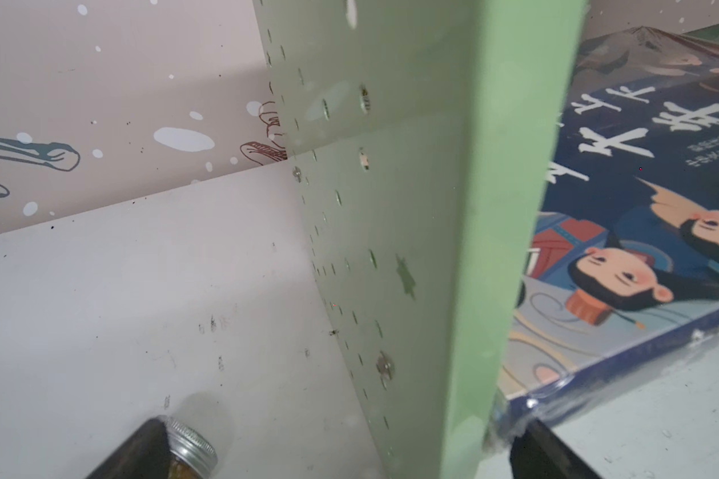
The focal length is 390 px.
Q: Splitting the photo down the middle, which half would be safe to throw away if the large cartoon book at 715,204 is needed, left or right?
A: right
B: left
A: B
Q: If this photo were flipped upside down, would the spice jar at 193,459 appear below the large cartoon book at 715,204?
A: no
B: yes
A: A
Q: Using top-left origin pixel coordinates, which of the spice jar at 193,459 or the large cartoon book at 715,204 has the minimum vertical coordinate?
A: the large cartoon book
B: the spice jar
A: A
Q: Seen from the camera, in which direction would pushing the spice jar at 193,459 sideways first bring it nearer to the large cartoon book at 715,204: left or right?
A: right
B: left
A: A
